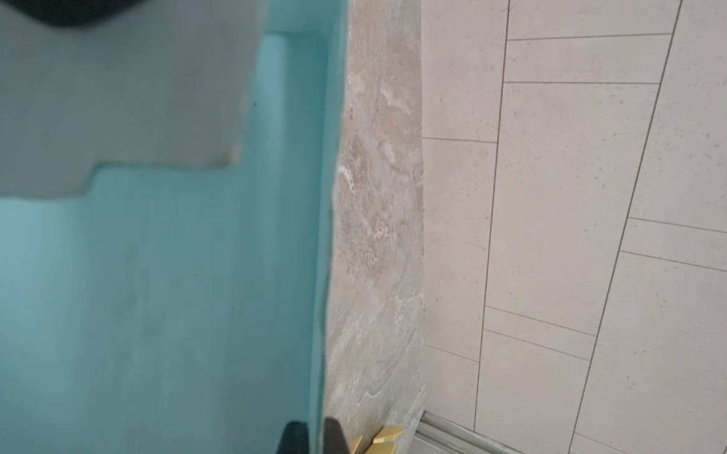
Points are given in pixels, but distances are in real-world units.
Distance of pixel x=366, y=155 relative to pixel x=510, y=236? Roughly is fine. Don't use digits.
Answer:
twenty-five centimetres
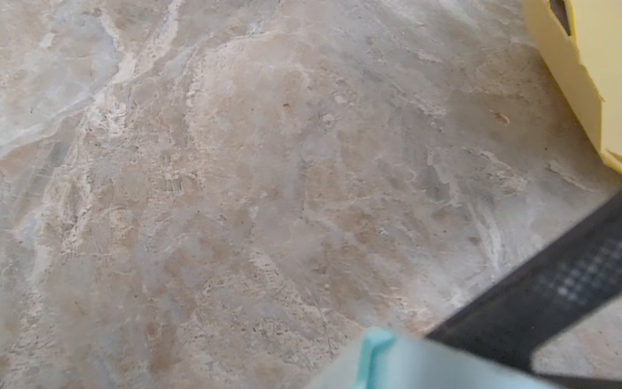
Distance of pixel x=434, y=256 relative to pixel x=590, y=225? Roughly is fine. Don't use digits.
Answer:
thirteen centimetres
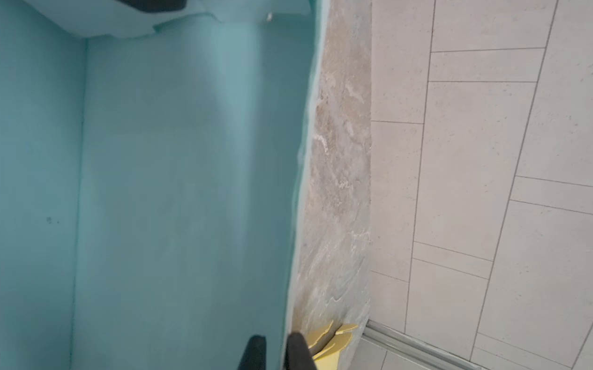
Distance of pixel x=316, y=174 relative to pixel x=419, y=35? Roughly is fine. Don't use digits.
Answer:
twenty-five centimetres
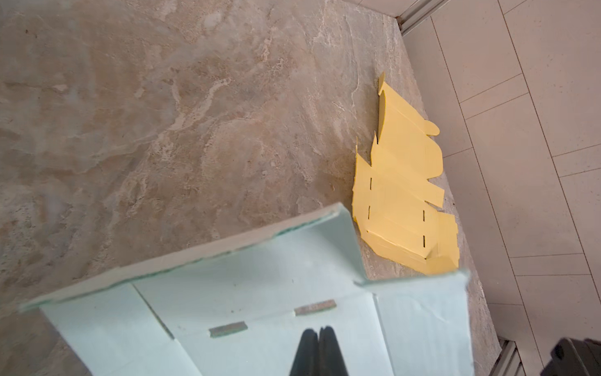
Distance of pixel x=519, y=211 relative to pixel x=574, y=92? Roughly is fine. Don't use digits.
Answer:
twenty-three centimetres
